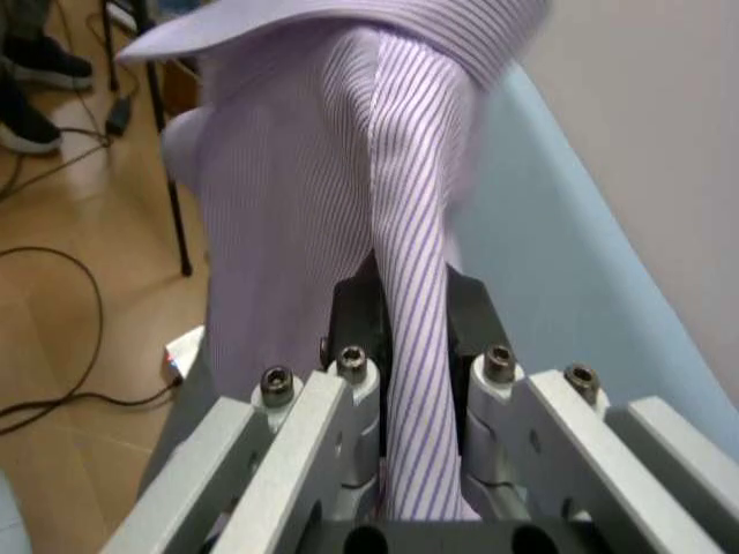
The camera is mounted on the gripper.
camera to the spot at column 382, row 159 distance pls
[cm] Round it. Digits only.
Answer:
12
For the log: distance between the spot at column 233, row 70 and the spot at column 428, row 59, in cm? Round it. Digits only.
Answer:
9
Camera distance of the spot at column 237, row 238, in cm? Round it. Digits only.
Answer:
18
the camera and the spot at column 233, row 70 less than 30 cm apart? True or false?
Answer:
true
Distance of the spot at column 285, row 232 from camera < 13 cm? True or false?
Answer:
false
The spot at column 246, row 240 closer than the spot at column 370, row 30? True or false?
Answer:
false
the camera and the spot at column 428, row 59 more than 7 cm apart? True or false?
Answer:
true
